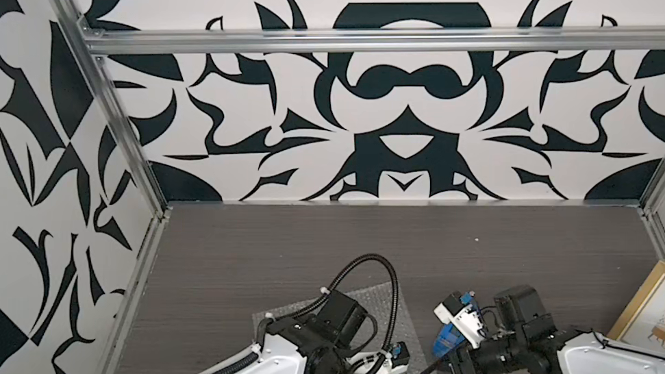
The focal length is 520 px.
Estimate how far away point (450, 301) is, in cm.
82.5
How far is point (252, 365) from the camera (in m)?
0.556
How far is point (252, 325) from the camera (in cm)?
101.7
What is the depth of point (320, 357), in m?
0.633
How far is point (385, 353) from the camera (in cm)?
75.6
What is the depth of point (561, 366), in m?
0.672
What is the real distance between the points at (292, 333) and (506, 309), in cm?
32.2
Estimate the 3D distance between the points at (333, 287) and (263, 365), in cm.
19.2
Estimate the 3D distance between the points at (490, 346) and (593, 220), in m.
0.601
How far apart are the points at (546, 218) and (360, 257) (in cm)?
66.4
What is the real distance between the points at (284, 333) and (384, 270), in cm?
19.9
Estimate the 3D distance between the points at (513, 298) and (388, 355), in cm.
19.9
